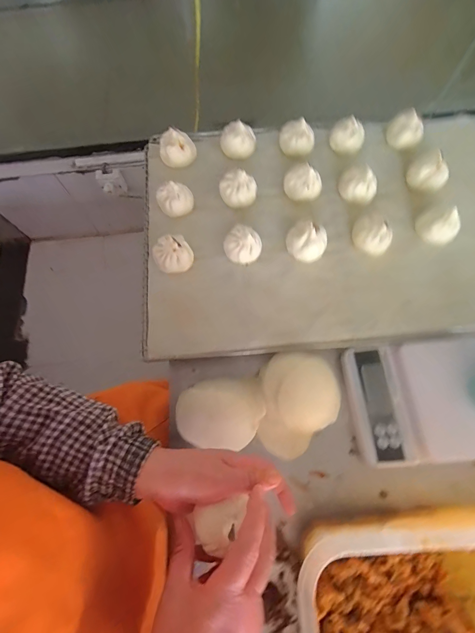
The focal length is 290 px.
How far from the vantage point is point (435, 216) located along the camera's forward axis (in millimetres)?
414

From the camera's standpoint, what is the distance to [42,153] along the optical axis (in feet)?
3.428

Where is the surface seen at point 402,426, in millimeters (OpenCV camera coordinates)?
(212, 141, 369)

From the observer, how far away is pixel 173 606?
212 mm

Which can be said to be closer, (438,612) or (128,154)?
(438,612)

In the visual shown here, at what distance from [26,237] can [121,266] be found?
16.66 inches

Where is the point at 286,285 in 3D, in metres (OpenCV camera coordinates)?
(0.070, -0.045, 0.412)

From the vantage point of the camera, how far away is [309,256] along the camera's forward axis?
41.4 centimetres

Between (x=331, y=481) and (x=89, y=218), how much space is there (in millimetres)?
1300

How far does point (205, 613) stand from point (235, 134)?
1.868ft

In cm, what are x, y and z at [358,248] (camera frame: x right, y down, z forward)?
(17.8, -10.1, 42.3)

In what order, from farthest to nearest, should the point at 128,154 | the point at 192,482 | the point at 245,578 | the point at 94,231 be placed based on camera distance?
the point at 94,231 > the point at 128,154 > the point at 192,482 > the point at 245,578

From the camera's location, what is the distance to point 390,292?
0.416 m

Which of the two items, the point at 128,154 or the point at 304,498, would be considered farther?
the point at 128,154

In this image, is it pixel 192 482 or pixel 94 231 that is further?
pixel 94 231

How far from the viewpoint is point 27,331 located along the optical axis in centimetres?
129.2

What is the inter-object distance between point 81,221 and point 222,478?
1303mm

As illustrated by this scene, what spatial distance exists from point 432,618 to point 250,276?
43.3 centimetres

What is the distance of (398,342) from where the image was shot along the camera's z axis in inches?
15.70

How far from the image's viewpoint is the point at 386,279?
42.2 centimetres

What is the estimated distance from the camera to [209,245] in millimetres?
440

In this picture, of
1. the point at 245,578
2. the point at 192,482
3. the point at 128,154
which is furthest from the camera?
the point at 128,154

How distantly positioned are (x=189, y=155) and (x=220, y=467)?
469mm
